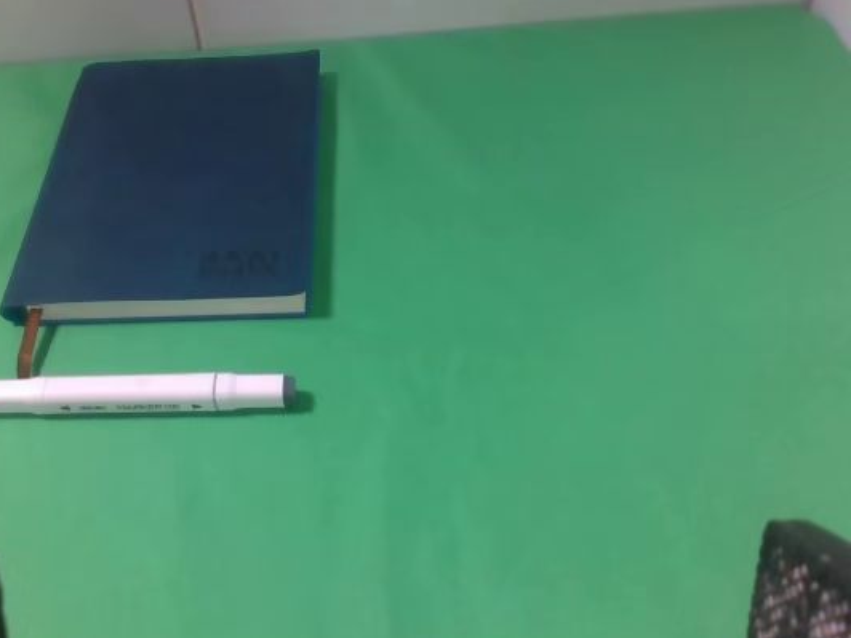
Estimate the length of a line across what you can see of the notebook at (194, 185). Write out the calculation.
Real size ≈ 15.8 cm
Opposite edges: (40, 191), (315, 182)
Size in pixels = √((315 − 40)² + (191 − 182)²) = 275 px
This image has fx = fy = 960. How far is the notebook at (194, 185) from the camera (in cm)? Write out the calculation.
Depth = focal length × real size ÷ size in pixels = 960 × 15.8 ÷ 275 = 55.2 cm
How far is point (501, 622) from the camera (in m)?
0.376
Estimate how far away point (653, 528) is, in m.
0.399
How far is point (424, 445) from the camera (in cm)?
43.4
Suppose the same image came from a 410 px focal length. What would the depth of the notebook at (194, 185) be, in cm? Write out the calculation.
Depth = focal length × real size ÷ size in pixels = 410 × 15.8 ÷ 275 = 23.6 cm
